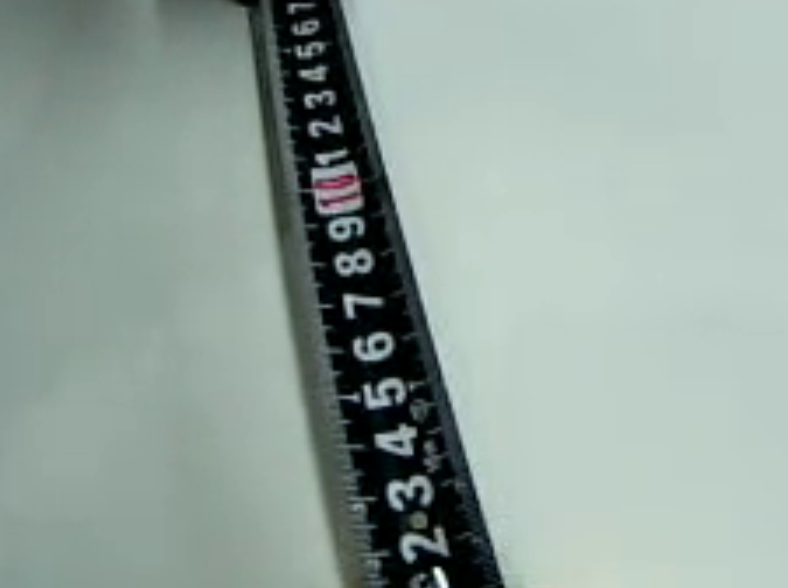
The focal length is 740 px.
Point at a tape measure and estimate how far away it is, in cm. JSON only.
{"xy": [425, 554], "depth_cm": 11.7}
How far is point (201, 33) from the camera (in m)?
0.209
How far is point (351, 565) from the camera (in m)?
0.130
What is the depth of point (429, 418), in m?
0.134
